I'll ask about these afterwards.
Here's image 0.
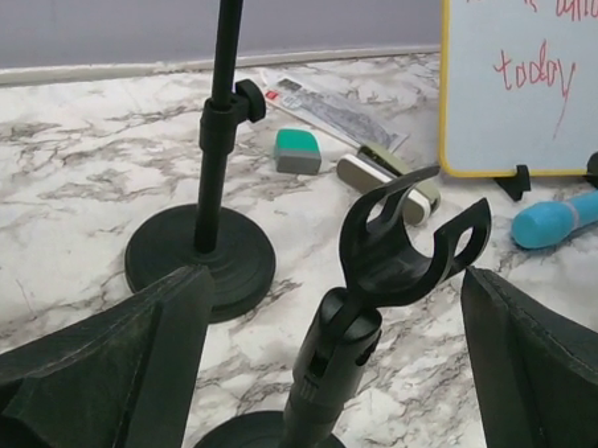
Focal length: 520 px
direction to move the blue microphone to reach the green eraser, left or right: left
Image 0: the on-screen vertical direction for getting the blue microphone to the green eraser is up
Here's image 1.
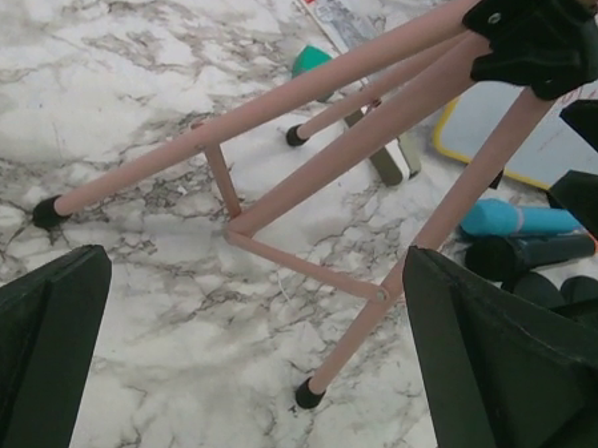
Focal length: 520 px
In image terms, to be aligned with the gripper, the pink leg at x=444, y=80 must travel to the left.
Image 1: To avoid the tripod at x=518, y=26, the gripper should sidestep left.
